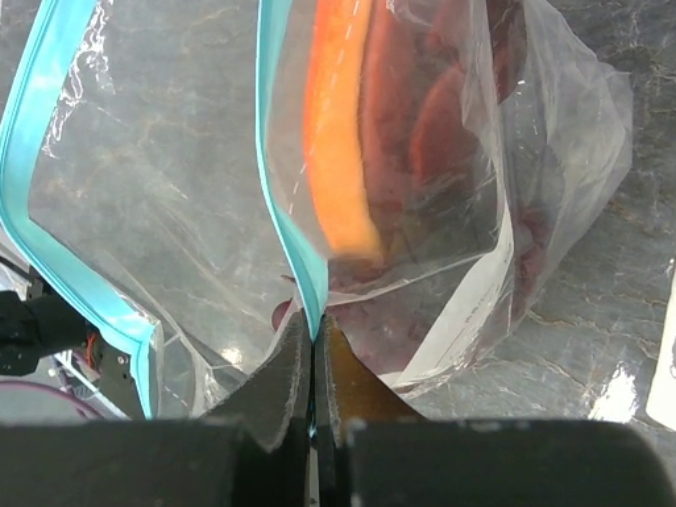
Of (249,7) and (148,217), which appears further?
(148,217)

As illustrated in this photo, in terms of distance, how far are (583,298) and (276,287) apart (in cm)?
22.7

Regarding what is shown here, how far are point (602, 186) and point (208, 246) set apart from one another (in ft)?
1.021

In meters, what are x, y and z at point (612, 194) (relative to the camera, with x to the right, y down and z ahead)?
(0.154, -0.033, 0.293)

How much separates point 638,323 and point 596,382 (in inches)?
1.72

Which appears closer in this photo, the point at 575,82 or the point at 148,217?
the point at 575,82

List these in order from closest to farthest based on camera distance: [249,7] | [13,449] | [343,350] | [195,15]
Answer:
[13,449], [343,350], [249,7], [195,15]

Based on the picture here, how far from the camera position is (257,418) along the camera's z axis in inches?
3.04

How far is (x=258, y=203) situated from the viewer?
16.55 inches

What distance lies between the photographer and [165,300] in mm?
493

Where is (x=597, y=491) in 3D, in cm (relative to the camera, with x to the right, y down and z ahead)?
(1.6, 1.5, 3.2)

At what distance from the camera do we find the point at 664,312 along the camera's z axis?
0.945 feet

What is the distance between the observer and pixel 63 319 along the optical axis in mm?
517

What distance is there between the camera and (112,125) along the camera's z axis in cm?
49.9

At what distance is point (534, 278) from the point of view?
1.043 ft

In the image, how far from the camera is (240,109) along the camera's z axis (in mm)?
417

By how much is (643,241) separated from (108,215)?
0.466m

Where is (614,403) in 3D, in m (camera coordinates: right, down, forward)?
(0.163, 0.089, 0.307)

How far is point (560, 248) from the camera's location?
31.0cm

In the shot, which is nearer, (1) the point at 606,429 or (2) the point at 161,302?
(1) the point at 606,429

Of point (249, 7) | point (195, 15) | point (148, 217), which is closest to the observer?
point (249, 7)

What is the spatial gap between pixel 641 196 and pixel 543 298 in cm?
7.9

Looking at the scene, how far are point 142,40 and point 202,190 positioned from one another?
0.497ft
